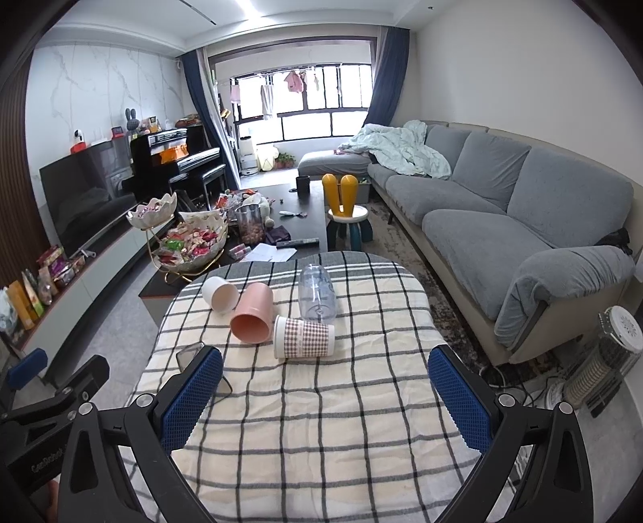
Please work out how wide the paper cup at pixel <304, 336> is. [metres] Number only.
0.061

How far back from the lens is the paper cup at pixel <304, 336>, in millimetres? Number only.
370

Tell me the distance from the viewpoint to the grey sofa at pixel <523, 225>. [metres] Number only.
0.988

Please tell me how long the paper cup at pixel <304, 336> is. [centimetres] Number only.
9.5

